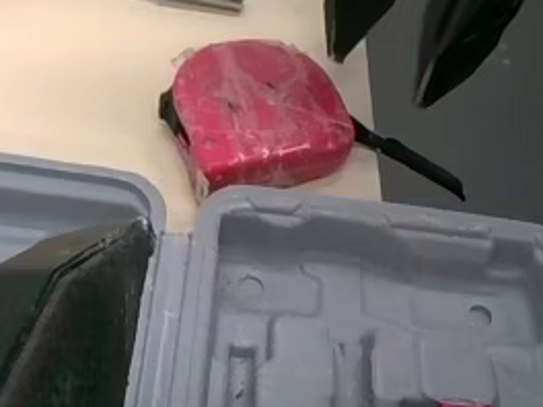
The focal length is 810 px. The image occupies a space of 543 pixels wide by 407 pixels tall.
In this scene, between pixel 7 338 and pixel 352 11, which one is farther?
pixel 352 11

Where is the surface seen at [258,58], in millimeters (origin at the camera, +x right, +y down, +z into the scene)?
(-4, -51, 285)

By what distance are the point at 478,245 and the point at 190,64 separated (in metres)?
0.12

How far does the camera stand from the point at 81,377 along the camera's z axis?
79mm

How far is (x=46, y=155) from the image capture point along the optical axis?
269 millimetres

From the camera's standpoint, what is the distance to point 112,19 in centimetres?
31.4

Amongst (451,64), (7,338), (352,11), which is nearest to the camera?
(7,338)

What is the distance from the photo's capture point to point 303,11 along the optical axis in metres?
0.34

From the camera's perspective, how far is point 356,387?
22.1cm

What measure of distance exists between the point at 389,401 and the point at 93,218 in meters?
0.10

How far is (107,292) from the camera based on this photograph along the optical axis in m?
0.09

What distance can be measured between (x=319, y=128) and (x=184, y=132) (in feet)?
0.15

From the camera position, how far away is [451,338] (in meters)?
0.22

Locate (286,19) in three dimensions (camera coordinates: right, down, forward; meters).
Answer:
(0.007, -0.076, 0.330)

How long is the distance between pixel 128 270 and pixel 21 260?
1.5cm

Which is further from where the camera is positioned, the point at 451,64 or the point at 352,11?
the point at 352,11

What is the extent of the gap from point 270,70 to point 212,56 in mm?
21

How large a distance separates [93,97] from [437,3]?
4.89 inches

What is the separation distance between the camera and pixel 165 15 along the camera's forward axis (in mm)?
320

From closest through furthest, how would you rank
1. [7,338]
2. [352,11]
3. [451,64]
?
1. [7,338]
2. [451,64]
3. [352,11]

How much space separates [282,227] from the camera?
9.47 inches

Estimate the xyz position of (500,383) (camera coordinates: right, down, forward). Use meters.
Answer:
(0.066, 0.052, 0.227)
